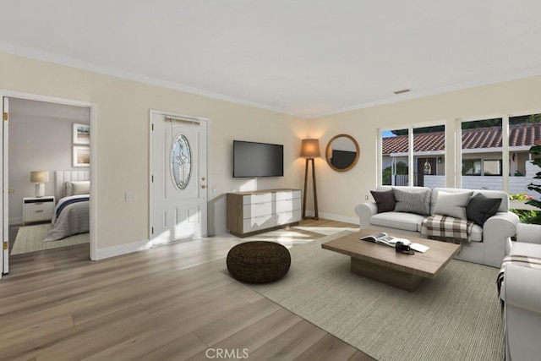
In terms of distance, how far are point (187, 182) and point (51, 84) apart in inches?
85.1

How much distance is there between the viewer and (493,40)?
282 centimetres

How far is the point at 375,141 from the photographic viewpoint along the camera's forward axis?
5.34 m

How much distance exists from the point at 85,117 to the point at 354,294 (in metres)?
6.99

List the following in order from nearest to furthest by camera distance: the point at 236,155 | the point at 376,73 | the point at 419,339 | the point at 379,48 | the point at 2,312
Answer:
1. the point at 419,339
2. the point at 2,312
3. the point at 379,48
4. the point at 376,73
5. the point at 236,155

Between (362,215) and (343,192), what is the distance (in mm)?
1534

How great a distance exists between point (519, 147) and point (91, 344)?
569cm

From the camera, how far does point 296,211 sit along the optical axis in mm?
5535

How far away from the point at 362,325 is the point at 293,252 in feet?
5.93

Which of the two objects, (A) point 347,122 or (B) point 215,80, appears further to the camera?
(A) point 347,122

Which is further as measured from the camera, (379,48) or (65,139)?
(65,139)

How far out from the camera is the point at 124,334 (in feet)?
6.29

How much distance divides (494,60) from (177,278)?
477cm

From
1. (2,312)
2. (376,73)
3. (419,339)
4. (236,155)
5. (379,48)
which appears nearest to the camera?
(419,339)

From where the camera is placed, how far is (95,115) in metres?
3.46

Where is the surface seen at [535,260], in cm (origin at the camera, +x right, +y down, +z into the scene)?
(210, 64, 204)

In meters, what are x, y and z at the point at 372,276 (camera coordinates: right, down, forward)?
(1.11, 1.04, 2.80)

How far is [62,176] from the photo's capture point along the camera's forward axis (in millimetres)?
6145

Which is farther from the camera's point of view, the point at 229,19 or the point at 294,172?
the point at 294,172

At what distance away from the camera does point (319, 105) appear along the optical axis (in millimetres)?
5559

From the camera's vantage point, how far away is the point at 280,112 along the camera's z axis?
591cm

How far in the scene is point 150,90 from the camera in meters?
3.96

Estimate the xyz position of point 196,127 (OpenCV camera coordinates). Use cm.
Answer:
(-130, -93, 452)
